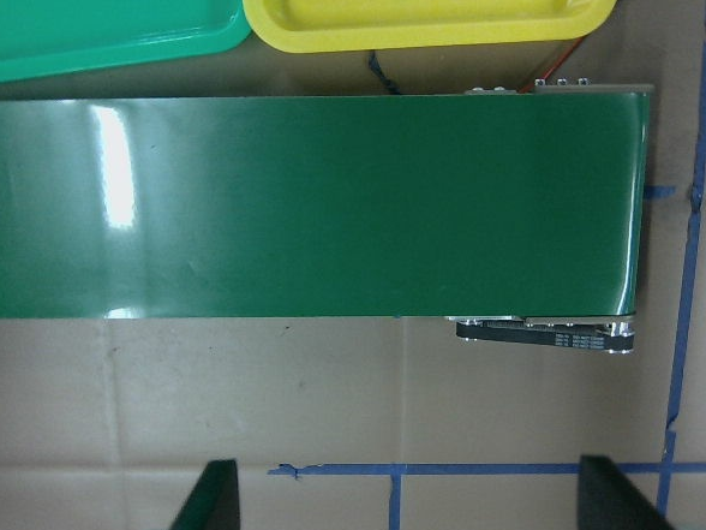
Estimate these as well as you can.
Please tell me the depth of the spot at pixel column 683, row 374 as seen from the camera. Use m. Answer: 0.467
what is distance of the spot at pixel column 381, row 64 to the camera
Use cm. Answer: 42.5
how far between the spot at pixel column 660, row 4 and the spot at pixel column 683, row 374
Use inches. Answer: 11.8
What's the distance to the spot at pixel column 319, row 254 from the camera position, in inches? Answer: 15.0
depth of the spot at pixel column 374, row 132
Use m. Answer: 0.364
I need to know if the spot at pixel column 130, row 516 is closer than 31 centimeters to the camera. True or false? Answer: False
